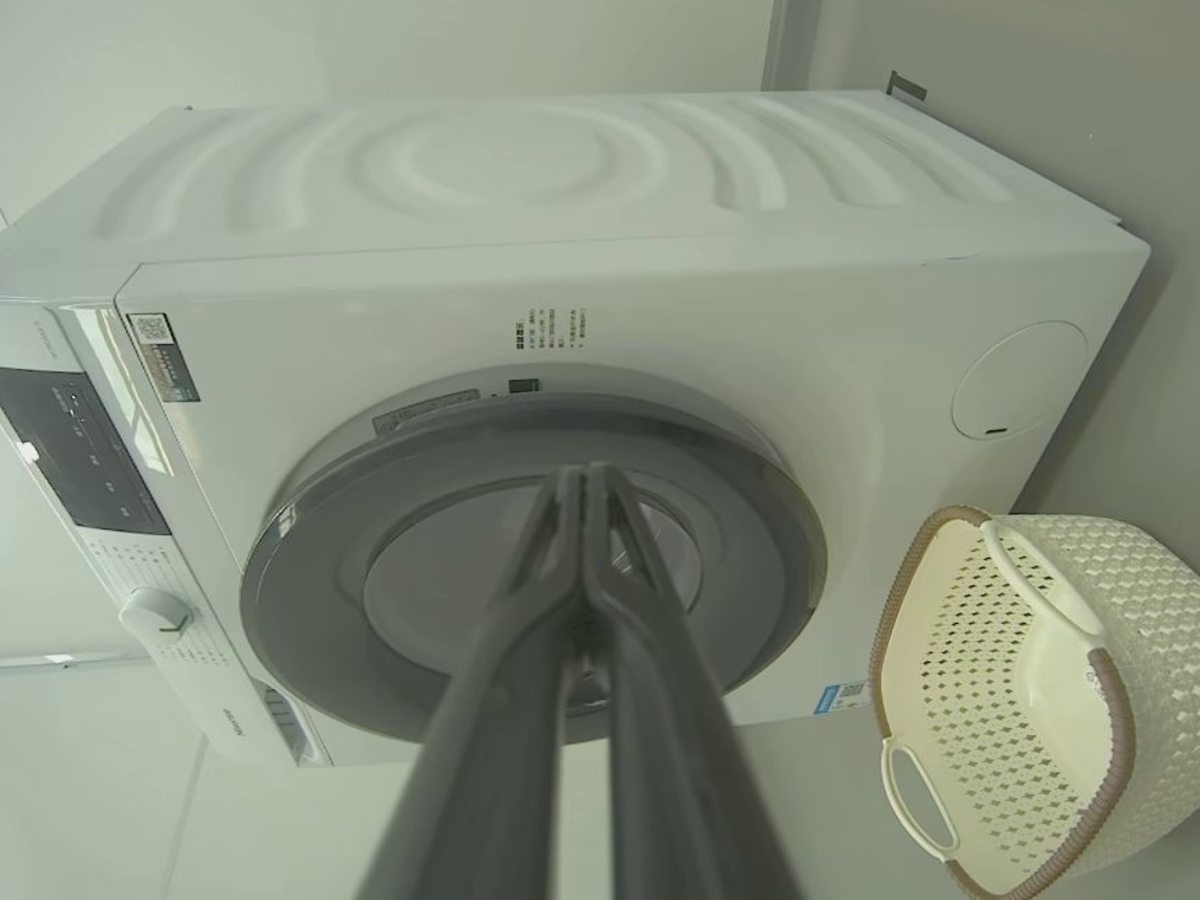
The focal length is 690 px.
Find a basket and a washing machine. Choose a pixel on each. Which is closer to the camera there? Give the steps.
Basket: pixel (1041, 738), depth ≈ 59.7 cm
Washing machine: pixel (344, 312), depth ≈ 39.8 cm
Compare the depths: 39.8 < 59.7
Closer to the camera: washing machine
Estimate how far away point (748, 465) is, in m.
0.45
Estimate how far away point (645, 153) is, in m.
0.56
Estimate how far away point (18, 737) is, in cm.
136.8
